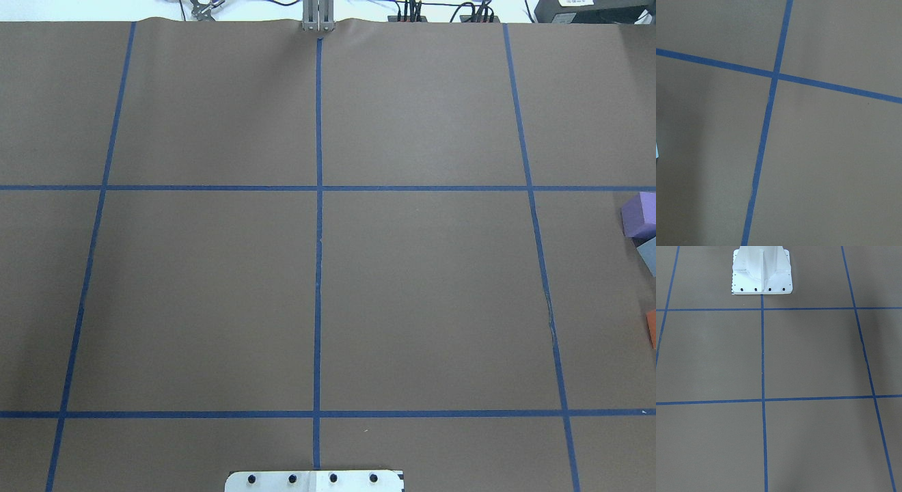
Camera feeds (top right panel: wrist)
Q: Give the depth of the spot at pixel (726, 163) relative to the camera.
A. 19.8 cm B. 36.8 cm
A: B. 36.8 cm
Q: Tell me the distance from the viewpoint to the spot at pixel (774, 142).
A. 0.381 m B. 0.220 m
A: A. 0.381 m
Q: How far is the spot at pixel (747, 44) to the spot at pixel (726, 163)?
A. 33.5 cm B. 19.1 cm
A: B. 19.1 cm
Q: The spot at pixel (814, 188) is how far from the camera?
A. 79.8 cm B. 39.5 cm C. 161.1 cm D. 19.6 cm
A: B. 39.5 cm
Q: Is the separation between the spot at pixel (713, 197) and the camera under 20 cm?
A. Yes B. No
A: B. No
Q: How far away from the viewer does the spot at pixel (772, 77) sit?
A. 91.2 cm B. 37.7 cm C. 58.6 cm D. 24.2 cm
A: B. 37.7 cm
